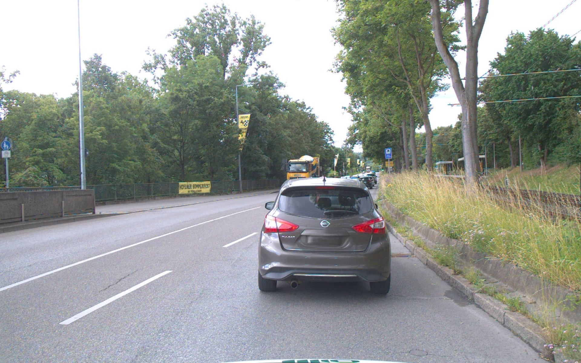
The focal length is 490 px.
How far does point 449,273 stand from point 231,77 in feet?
158

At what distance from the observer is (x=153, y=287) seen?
6.84 meters

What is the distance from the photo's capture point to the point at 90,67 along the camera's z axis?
1452 inches

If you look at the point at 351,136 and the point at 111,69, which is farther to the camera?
the point at 351,136

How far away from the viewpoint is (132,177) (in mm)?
34422

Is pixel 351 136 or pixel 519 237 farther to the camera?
pixel 351 136

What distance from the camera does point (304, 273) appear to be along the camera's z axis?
19.5 ft

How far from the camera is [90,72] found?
3694cm

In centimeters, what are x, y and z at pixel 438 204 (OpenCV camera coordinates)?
(321, 54, 1091)

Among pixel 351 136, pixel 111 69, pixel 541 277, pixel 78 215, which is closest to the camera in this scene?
pixel 541 277

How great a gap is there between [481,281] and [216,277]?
12.7ft

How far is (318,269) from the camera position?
5.91m

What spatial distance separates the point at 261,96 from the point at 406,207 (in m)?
52.7

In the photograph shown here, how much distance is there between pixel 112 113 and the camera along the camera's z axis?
3422 cm

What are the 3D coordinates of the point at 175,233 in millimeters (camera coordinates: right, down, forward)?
(-3285, 1455, 13443)

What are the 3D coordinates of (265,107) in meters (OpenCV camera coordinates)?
(-4.07, -9.16, 66.24)

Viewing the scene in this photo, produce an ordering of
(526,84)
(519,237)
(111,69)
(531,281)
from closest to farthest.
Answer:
(531,281)
(519,237)
(111,69)
(526,84)

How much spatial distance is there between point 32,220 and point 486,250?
14.0m

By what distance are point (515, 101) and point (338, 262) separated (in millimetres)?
44313

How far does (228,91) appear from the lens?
2082 inches

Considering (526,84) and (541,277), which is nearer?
(541,277)

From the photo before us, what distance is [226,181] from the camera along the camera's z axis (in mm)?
45344

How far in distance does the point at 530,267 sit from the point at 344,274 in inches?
82.8
